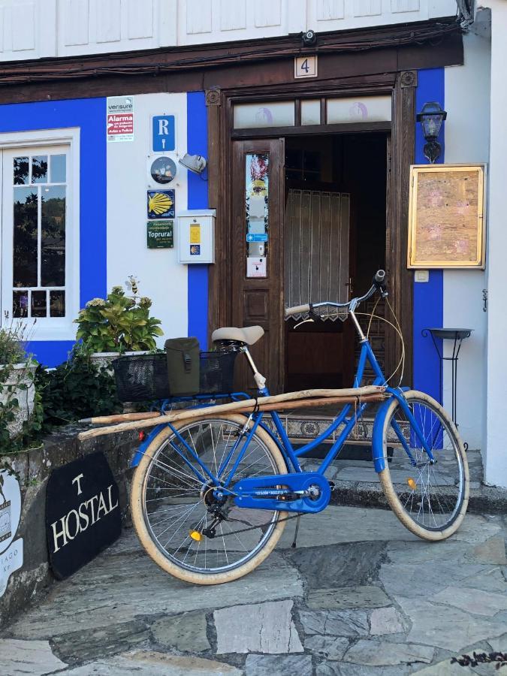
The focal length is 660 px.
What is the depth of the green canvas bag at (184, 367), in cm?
303.7
